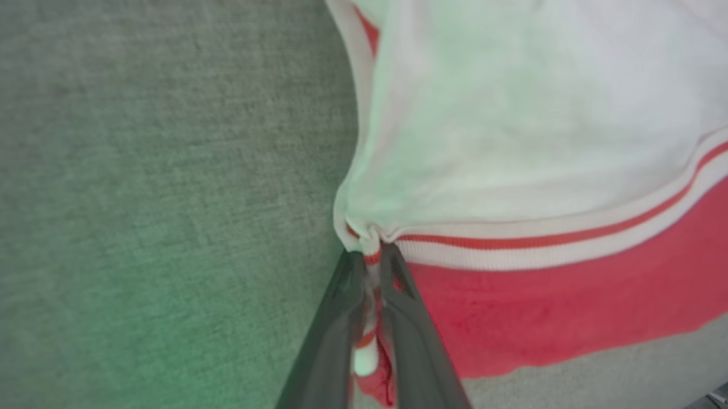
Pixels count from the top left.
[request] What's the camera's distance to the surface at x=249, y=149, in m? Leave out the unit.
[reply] 0.068
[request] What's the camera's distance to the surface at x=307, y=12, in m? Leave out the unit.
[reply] 0.061
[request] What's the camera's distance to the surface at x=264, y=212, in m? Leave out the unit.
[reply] 0.073
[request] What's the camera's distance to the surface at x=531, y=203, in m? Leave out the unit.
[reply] 0.088
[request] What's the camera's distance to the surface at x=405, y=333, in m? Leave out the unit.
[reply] 0.065
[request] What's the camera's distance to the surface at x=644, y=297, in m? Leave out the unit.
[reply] 0.114
